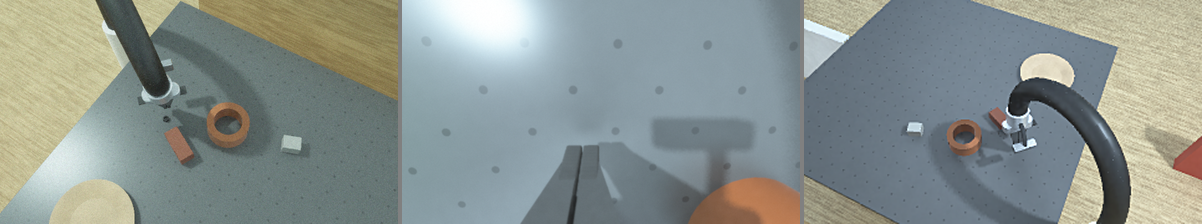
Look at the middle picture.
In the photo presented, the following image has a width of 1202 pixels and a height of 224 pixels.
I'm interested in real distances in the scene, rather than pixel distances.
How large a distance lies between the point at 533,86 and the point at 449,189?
0.115m

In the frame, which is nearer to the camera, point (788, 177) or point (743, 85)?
point (743, 85)

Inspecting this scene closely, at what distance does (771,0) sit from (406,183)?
31.1 centimetres

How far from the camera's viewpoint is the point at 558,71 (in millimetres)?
121

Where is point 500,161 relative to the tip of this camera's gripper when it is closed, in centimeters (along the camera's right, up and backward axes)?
(-7.1, -1.2, -3.1)

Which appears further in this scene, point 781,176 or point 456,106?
point 781,176

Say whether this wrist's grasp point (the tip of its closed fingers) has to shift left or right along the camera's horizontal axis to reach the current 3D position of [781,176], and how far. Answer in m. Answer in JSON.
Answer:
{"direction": "right", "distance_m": 0.173}

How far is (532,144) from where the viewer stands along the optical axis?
133 millimetres

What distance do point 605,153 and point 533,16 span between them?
0.113 meters

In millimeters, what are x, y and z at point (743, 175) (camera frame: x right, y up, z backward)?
(126, -56, -147)

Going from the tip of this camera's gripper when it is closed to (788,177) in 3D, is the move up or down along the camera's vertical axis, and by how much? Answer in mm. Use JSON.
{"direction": "down", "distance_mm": 30}

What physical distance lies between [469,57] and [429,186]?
0.374 ft

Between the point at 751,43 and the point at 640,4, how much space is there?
8.6 centimetres

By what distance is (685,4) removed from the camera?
114mm

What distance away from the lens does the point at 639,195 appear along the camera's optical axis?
0.484 ft

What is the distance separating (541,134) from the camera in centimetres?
13.1

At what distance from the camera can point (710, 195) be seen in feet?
0.489

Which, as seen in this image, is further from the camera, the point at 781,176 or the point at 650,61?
the point at 781,176

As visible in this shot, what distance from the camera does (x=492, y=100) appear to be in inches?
4.86

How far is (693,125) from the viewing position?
134mm

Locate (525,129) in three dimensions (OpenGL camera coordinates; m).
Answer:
(-0.059, -0.013, -0.130)

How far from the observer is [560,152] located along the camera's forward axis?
13.5cm

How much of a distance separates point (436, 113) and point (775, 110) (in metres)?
0.265

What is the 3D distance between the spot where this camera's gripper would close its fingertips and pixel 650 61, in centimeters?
8.3

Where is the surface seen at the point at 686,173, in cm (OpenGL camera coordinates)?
(7.5, -5.4, -14.4)
